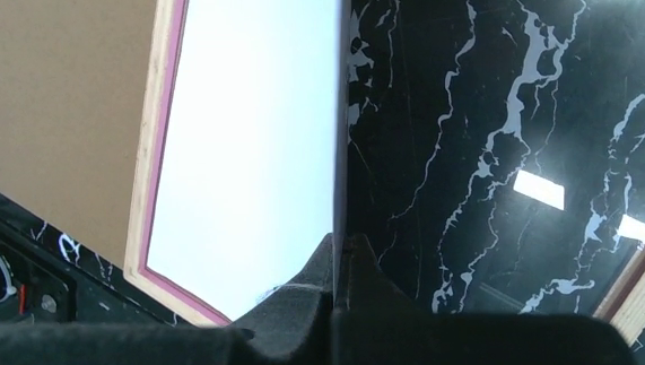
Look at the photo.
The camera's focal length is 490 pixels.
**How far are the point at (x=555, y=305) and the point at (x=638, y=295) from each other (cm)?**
4.4 centimetres or so.

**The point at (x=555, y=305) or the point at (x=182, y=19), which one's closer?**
It's the point at (x=555, y=305).

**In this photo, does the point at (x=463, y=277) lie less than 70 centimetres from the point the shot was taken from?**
yes

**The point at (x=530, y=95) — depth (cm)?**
That's 24.5 centimetres.

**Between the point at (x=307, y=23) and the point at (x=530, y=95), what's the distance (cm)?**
~13.5 centimetres

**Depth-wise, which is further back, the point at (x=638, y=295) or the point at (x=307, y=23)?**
The point at (x=307, y=23), I'd say.

